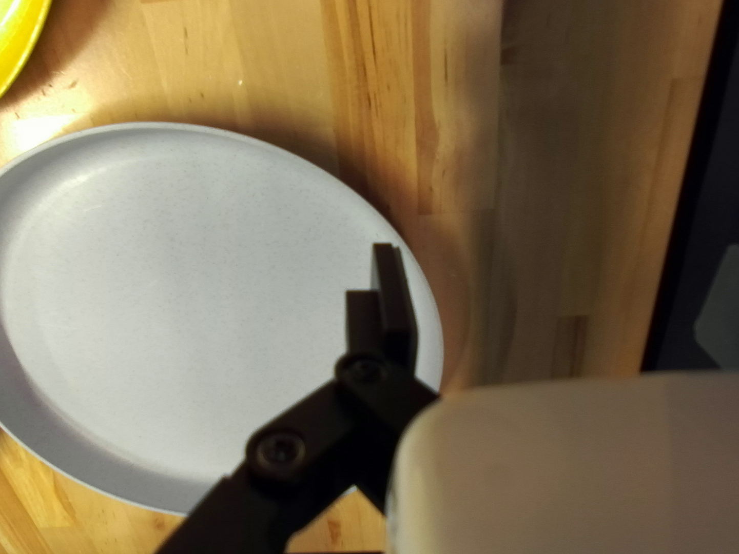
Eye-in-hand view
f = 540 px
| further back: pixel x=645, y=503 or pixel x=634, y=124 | Pixel x=634, y=124. |
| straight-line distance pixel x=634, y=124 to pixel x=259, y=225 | 17 centimetres. |
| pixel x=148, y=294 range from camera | 27 centimetres. |
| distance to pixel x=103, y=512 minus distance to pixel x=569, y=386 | 29 centimetres. |
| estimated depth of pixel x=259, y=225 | 26 centimetres. |
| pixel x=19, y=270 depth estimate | 26 centimetres. |
